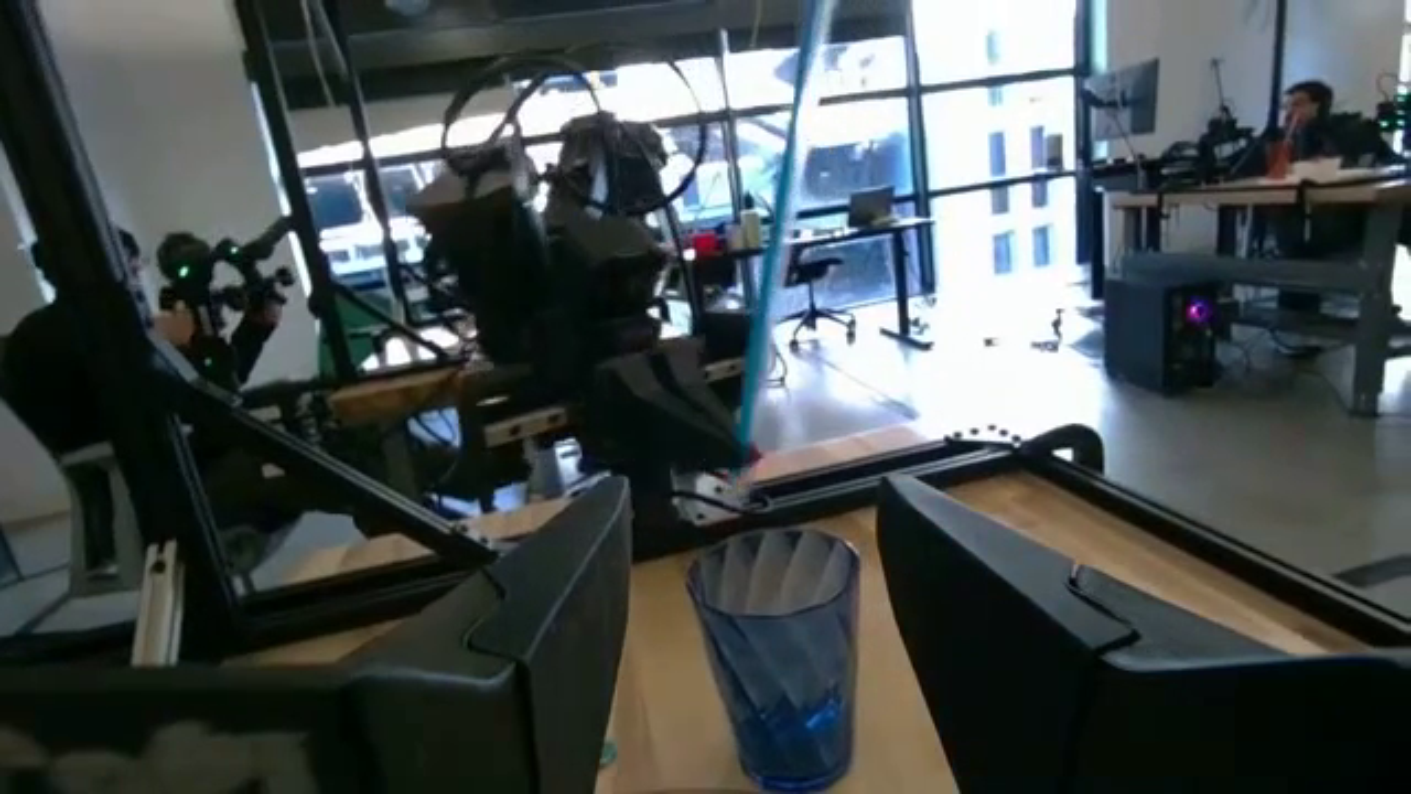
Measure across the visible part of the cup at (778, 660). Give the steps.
Physical span ≈ 7.2 cm
Edge pixels: (708, 660), (856, 660)
Span in the image = 856 − 708 = 148 px
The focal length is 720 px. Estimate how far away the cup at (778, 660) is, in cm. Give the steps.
Depth = focal length × physical span / span in the image = 720 × 7.2 / 148 = 35.0 cm
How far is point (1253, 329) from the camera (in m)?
3.222
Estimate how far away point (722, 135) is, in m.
4.411
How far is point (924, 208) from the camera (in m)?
4.672
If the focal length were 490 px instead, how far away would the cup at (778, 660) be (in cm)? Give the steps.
Depth = focal length × physical span / span in the image = 490 × 7.2 / 148 = 23.8 cm
